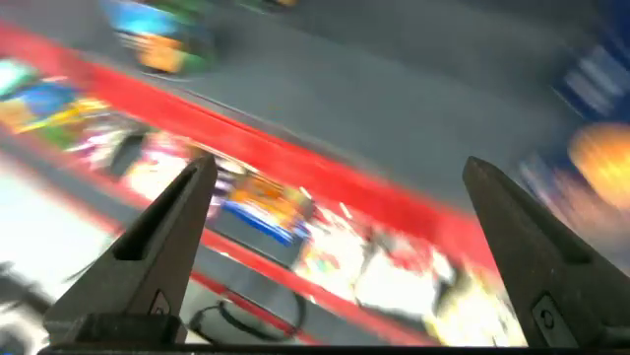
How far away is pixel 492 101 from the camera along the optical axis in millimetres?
294

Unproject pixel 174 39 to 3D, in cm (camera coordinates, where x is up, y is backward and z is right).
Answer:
(12.1, -28.1, -12.1)

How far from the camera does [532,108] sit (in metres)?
0.29

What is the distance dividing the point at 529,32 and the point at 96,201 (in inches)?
50.06

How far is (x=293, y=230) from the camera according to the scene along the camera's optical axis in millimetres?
657

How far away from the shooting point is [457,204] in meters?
0.24

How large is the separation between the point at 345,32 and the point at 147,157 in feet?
1.88

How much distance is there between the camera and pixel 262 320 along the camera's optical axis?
1009 millimetres

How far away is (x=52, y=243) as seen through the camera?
1.12 meters

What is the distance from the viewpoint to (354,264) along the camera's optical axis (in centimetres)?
61.4

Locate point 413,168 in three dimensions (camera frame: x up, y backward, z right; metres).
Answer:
(0.009, -0.251, 0.077)

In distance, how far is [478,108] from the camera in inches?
11.32

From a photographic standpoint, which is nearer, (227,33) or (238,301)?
(227,33)

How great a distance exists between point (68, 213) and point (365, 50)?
127.9 centimetres

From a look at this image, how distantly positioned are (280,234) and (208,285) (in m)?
0.52

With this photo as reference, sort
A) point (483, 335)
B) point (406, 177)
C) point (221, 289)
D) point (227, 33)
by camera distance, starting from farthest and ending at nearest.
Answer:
1. point (221, 289)
2. point (483, 335)
3. point (227, 33)
4. point (406, 177)

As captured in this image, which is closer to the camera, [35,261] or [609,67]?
[609,67]

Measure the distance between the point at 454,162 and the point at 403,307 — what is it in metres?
0.41

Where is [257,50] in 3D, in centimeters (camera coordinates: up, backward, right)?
(12.9, -32.6, -5.7)

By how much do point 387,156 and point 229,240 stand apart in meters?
0.48

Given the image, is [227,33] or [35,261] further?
[35,261]

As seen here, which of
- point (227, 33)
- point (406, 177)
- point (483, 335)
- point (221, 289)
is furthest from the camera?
point (221, 289)

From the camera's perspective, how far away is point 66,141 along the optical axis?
0.77 metres
